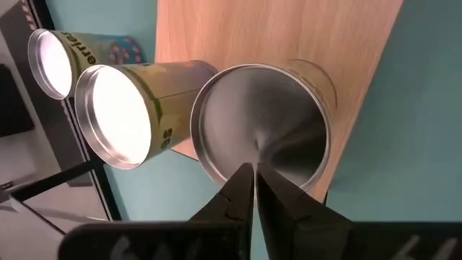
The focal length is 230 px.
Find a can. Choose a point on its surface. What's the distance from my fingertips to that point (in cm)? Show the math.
Where the fingertips would meet: pixel (254, 173), depth ≈ 11.0 cm
Can: pixel (63, 51), depth ≈ 21.8 cm
Forward = object depth − fingertip depth = 21.8 − 11.0 = 10.8 cm
Right of the fingertips ≈ -17.0 cm
Down from the fingertips ≈ -9.5 cm
Total distance = √(forward² + right² + down²) = √(10.8² + (-17.0)² + (-9.5)²) = 22.3 cm
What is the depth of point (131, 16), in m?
0.290
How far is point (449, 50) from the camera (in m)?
0.175
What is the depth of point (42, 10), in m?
0.348
